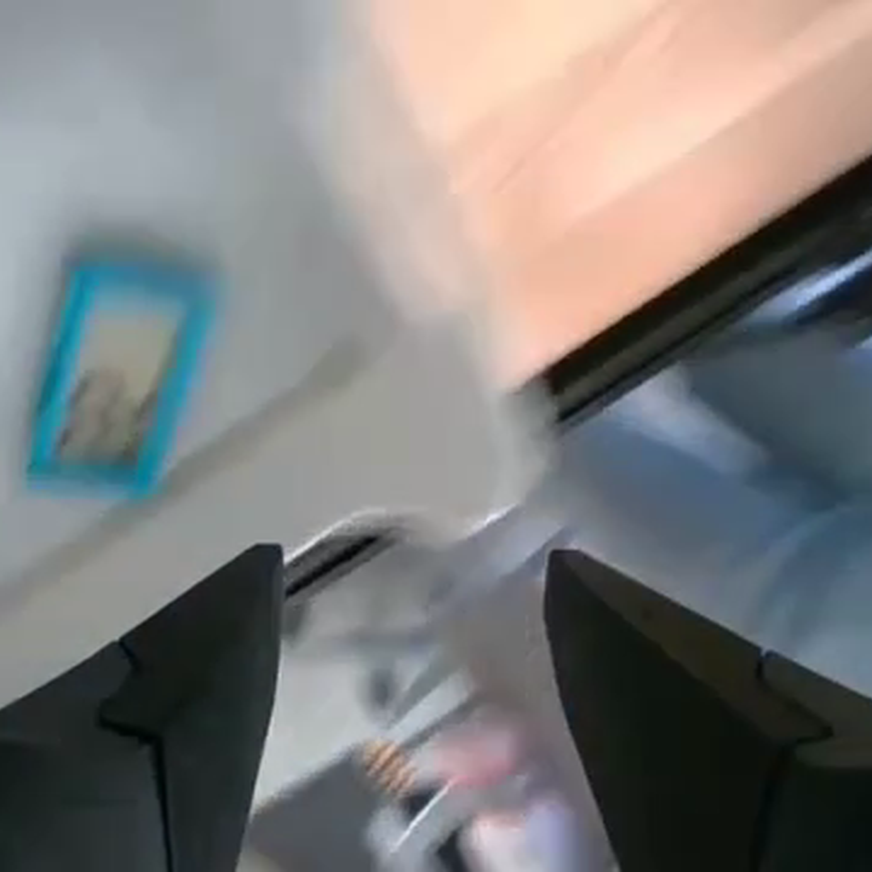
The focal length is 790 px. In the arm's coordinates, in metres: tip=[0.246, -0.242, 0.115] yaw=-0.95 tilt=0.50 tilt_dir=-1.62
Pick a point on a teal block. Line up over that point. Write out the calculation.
Teal block: pixel (119, 366)
Where the gripper would land: (192, 256)
Error right in the image ~ -0.023 m
Error up in the image ~ -0.028 m
Image right, in the arm's axes = (cos(yaw), sin(yaw)) = (cos(-0.95), sin(-0.95)) = (0.582, -0.813)
Image up, in the arm's axes = (-sin(yaw), cos(yaw)) = (0.813, 0.582)
Move = error right * image right + error up * image up = -0.023 * (0.582, -0.813) + (-0.028) * (0.813, 0.582) = (-0.036, 0.002) m
Target = tip + move = (0.246, -0.242) + (-0.036, 0.002) = (0.210, -0.240) m
Distance to move = sqrt((-0.036)**2 + 0.002**2) = 0.036 m
Lined up to begin with (within 0.02 m)? 0.036 >= 0.02, so no
